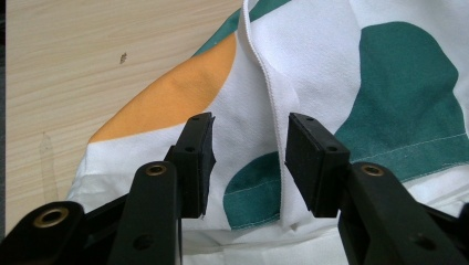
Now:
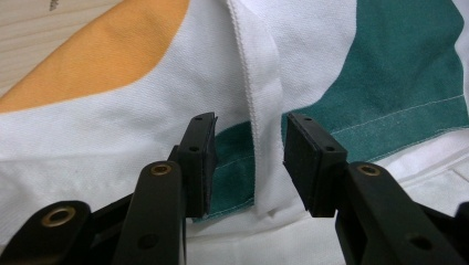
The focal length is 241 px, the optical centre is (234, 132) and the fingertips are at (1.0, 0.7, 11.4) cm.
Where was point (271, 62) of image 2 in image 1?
[293, 107]
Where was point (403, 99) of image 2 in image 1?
[408, 136]
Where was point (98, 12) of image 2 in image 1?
[166, 71]
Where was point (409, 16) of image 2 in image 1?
[408, 69]
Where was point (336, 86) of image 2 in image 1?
[347, 125]
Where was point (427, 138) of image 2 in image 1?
[435, 171]
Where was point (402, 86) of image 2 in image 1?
[406, 125]
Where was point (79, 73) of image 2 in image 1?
[152, 113]
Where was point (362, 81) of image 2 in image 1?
[369, 120]
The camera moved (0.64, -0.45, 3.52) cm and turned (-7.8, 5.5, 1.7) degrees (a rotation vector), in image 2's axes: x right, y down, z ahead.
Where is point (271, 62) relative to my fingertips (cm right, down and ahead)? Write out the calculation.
In image 1: (293, 107)
Lens distortion: small
Corrected for the turn = (293, 107) rotated by (7.8, -5.5, -1.7) degrees = (269, 72)
Shift in y = 72 − 62 = 10 px
Pixels from centre = 72 − 132 = -60 px
Depth = (focal length × move down − pixels from centre × move ahead) ÷ shift = (241 × (-0.45) − (-60) × 3.52) ÷ 10 = (-108.45 − (-211.2)) ÷ 10 = 102.75 ÷ 10 = 10.3 cm
Right of the camera = (x − centre x) × depth ÷ focal length = (271 − 234) × 10.3 ÷ 241 = 1.6 cm
Down from the camera = (y − centre y) × depth ÷ focal length = (62 − 132) × 10.3 ÷ 241 = -3.0 cm
Offset = (right, down, depth) − fingertips = (1.6, -3.0, 10.3) − (1.0, 0.7, 11.4) = (0.6, -3.7, -1.1) cm
Would closing now pinch that exact spot? no
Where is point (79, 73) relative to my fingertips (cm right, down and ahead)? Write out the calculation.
In image 1: (152, 113)
Lens distortion: small
Corrected for the turn = (152, 113) rotated by (7.8, -5.5, -1.7) degrees = (122, 81)
Shift in x = 122 − 79 = 43 px
Pixels from centre = 122 − 234 = -112 px
Depth = (focal length × move right − pixels from centre × move ahead) ÷ shift = (241 × 0.64 − (-112) × 3.52) ÷ 43 = (154.24 − (-394.24)) ÷ 43 = 548.48 ÷ 43 = 12.8 cm
Right of the camera ≈ -8.4 cm
Down from the camera ≈ -3.2 cm
Offset = (right, down, depth) − fingertips = (-8.4, -3.2, 12.8) − (1.0, 0.7, 11.4) = (-9.4, -3.9, 1.4) cm
Would closing now pinch that exact spot? no
